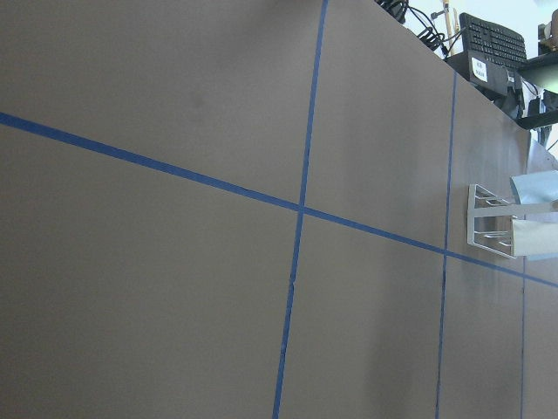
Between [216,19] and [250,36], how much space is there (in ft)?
0.168

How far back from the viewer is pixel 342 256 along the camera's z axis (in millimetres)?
613

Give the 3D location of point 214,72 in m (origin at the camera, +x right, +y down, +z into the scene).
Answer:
(-0.079, -0.169, 0.490)

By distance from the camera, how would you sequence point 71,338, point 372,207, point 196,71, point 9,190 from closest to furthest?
point 9,190, point 71,338, point 196,71, point 372,207

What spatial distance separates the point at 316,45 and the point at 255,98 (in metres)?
0.157

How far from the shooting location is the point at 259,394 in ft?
1.639

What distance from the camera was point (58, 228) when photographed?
0.372m

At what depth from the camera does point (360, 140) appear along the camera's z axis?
661 mm

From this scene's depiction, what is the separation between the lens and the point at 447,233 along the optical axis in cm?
81.9

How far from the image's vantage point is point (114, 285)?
400mm

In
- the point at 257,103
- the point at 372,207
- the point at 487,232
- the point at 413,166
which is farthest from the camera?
the point at 487,232

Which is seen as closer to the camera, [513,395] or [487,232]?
[487,232]

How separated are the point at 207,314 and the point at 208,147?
0.193 meters

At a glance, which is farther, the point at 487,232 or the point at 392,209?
the point at 487,232

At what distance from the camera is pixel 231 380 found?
47.7 centimetres

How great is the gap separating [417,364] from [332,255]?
0.289 m

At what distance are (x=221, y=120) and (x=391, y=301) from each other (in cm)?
41.5

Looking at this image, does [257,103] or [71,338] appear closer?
[71,338]

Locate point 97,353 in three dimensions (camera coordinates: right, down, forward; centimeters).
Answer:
(-17.3, 13.5, 38.5)

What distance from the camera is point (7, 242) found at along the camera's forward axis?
1.135 ft

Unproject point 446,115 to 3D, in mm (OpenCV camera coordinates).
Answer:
(350, -201, 848)

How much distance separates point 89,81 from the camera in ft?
1.304

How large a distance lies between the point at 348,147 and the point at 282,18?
0.695 feet
